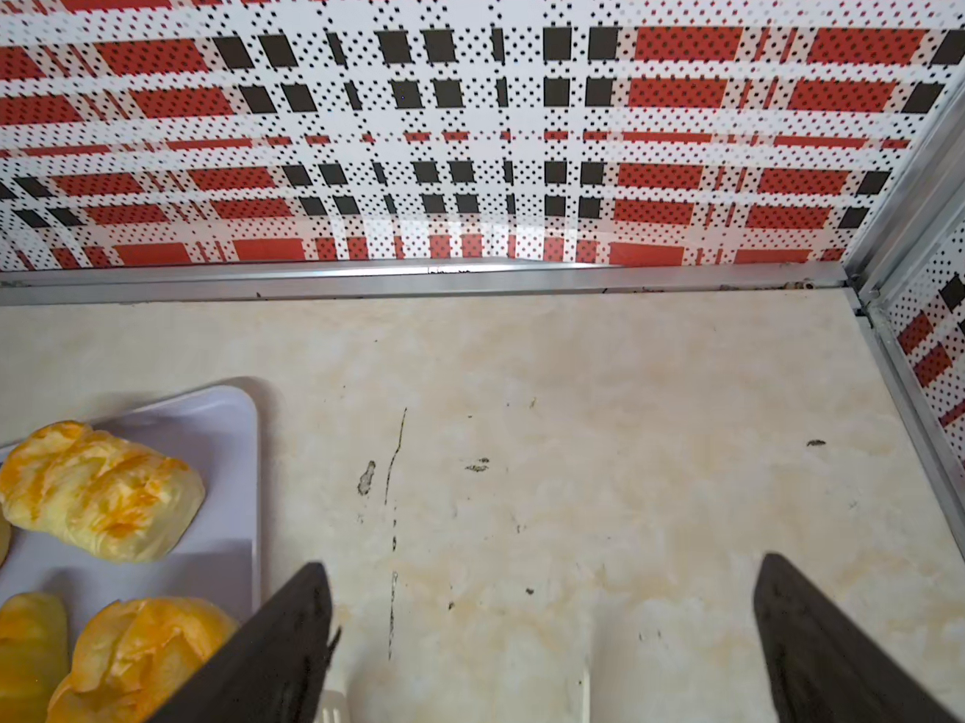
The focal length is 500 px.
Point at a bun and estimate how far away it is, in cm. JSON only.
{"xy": [89, 488], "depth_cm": 28.2}
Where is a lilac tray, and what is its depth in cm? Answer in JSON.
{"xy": [201, 426], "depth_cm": 35.3}
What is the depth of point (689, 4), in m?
0.307
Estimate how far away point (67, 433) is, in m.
0.313
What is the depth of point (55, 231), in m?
0.458
